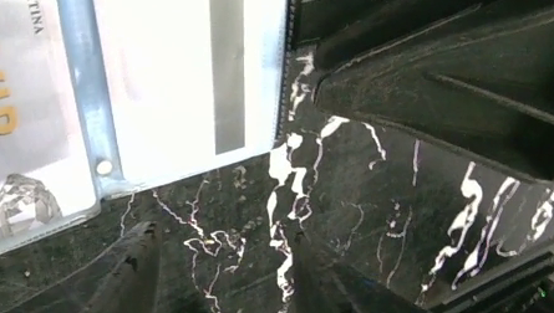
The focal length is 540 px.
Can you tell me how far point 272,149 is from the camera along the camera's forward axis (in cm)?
22.0

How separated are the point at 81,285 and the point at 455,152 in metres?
0.131

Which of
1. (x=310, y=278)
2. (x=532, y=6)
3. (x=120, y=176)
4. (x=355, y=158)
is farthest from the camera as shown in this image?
(x=355, y=158)

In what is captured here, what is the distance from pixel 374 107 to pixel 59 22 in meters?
0.100

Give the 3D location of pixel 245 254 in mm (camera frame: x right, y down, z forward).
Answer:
(-16, 48, 262)

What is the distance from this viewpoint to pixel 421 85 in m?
0.172

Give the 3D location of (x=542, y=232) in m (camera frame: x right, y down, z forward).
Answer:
(0.218, 0.064, 0.460)

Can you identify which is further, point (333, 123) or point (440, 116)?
point (333, 123)

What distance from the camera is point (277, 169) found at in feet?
0.794

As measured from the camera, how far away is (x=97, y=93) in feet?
0.520

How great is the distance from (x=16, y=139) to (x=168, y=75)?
0.051 m

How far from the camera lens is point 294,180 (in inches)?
9.96

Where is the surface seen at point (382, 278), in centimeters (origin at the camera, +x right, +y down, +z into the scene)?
(6.8, 8.0, 35.3)

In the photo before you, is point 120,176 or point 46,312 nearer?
point 46,312

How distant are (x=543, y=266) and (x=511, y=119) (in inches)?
14.36

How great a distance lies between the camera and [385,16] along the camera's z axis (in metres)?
0.182

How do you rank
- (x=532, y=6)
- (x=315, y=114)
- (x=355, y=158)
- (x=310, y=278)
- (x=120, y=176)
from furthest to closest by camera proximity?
(x=355, y=158) > (x=315, y=114) > (x=120, y=176) > (x=532, y=6) > (x=310, y=278)

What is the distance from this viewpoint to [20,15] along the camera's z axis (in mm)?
135

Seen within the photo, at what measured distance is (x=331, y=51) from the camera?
191 mm

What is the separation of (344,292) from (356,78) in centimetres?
9.2

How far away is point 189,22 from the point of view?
0.168 metres

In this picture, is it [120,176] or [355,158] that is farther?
[355,158]

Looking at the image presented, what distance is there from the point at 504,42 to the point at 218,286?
0.171 metres
